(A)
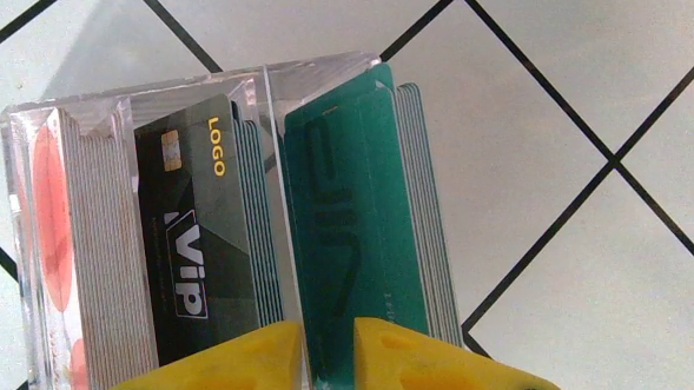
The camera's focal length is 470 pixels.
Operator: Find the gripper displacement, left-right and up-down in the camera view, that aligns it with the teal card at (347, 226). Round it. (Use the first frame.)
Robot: right 1 cm / up 1 cm
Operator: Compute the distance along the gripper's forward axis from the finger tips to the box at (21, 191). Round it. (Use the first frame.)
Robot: around 7 cm
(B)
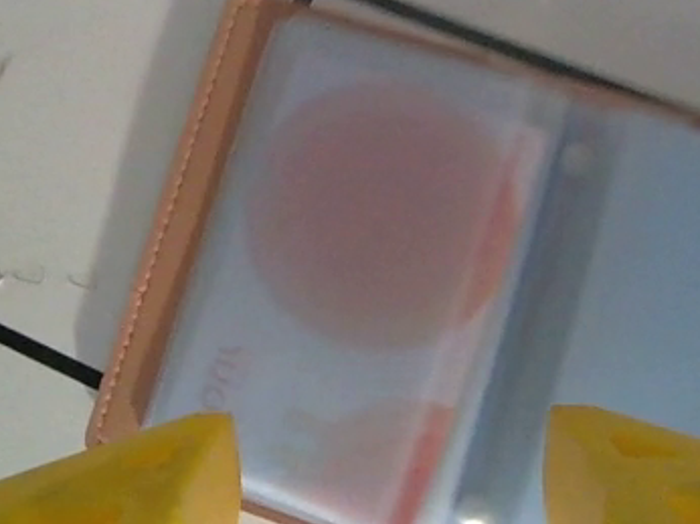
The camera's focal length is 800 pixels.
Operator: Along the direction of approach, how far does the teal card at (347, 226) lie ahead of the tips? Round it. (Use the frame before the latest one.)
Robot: around 3 cm
